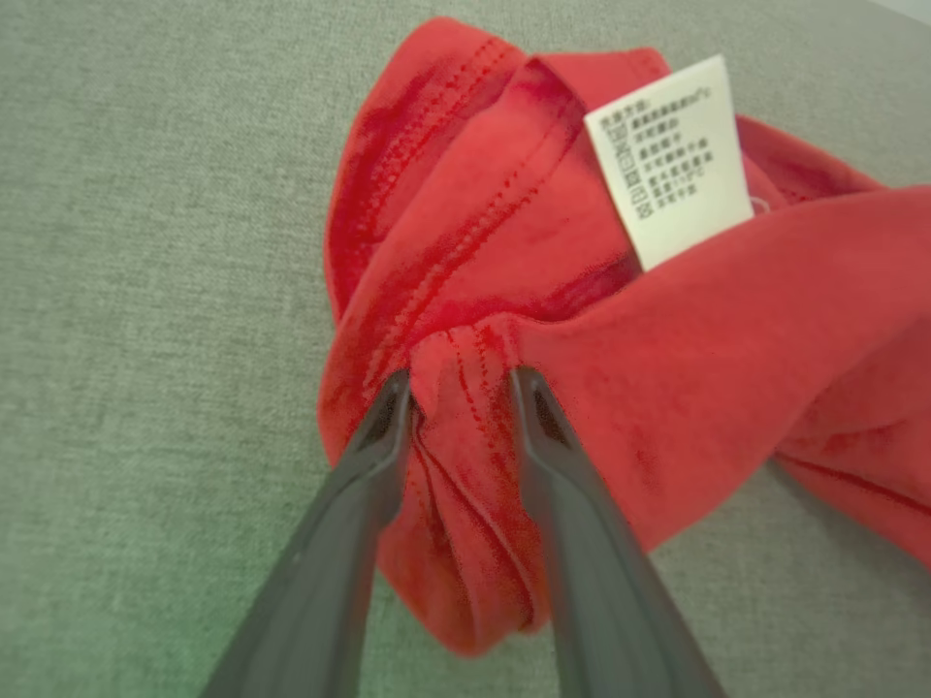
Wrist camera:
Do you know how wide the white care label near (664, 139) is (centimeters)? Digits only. 3.0
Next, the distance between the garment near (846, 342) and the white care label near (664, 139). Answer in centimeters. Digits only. 5.7
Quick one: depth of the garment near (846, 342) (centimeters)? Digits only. 9.5
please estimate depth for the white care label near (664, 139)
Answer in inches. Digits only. 3.8
